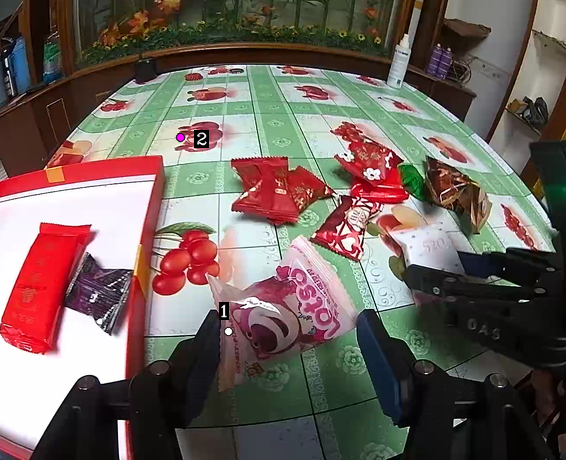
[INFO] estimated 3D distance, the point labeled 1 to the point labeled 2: 296 millimetres
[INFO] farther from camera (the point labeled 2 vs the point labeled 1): the point labeled 2
